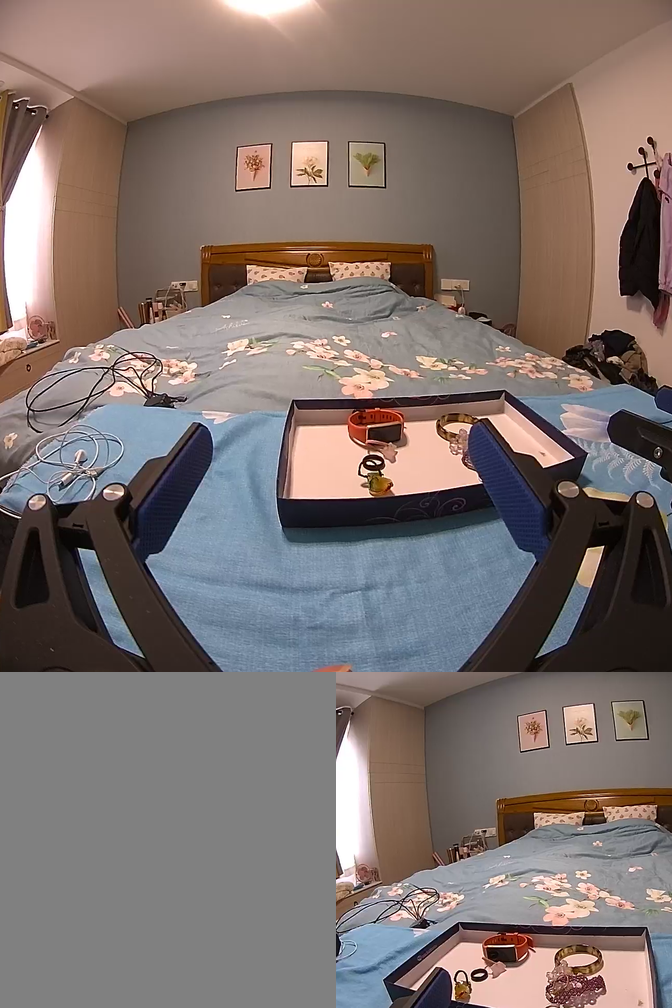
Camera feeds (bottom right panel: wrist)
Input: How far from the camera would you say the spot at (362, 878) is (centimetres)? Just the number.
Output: 245.9
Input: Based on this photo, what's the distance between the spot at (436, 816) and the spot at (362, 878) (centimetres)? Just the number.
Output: 109.4
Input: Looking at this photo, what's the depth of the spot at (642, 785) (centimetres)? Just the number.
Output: 210.6
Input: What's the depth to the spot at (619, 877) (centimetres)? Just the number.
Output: 99.1
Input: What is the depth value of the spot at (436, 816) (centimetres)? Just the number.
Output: 310.2
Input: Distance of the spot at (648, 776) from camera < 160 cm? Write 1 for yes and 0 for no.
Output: 0
